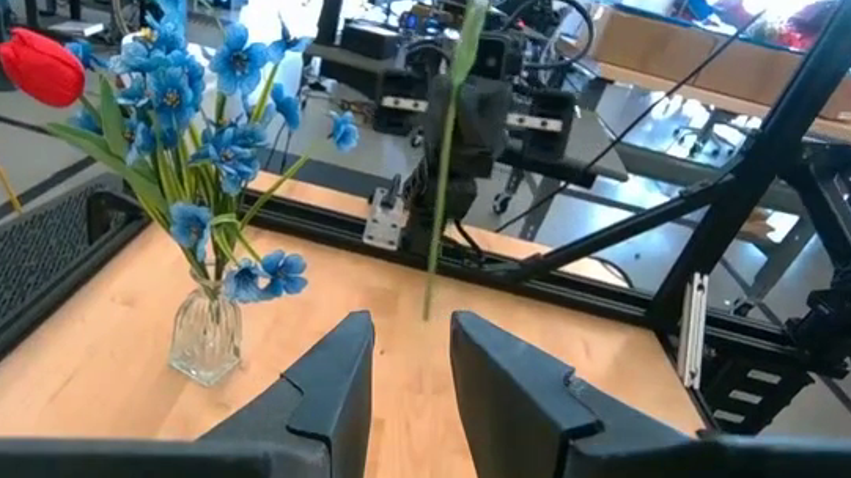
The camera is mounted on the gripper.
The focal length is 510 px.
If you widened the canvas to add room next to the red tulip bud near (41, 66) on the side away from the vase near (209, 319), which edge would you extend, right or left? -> left
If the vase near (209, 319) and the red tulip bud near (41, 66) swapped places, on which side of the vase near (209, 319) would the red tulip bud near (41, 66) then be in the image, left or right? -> right
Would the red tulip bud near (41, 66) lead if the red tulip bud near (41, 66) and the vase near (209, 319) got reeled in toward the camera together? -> yes
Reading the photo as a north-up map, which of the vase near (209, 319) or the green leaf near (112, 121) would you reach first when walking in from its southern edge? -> the vase
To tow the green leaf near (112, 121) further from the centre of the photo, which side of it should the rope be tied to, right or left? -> left
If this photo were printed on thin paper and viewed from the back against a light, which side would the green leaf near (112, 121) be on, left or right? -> right
